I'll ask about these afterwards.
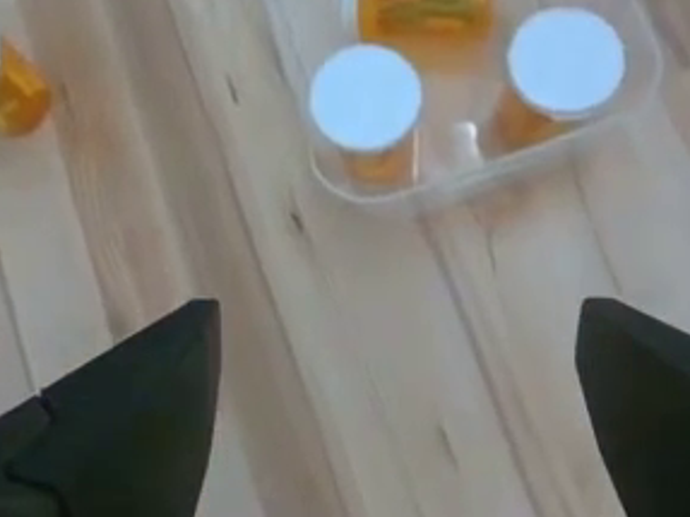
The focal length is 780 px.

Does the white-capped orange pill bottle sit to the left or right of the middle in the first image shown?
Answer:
Right
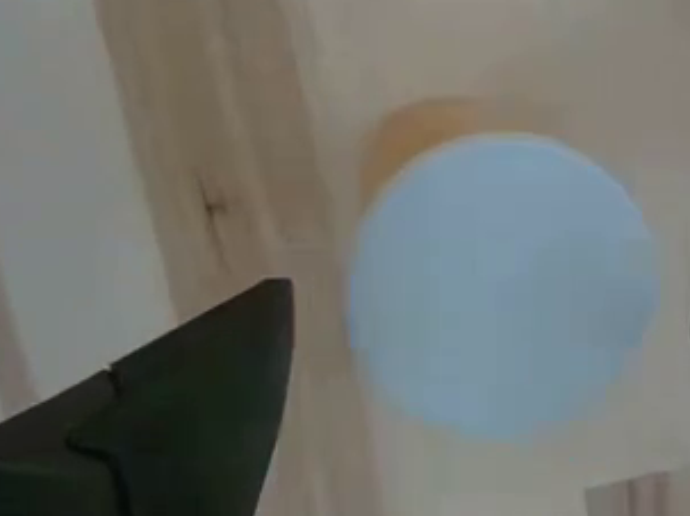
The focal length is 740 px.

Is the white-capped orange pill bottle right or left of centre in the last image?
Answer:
Right
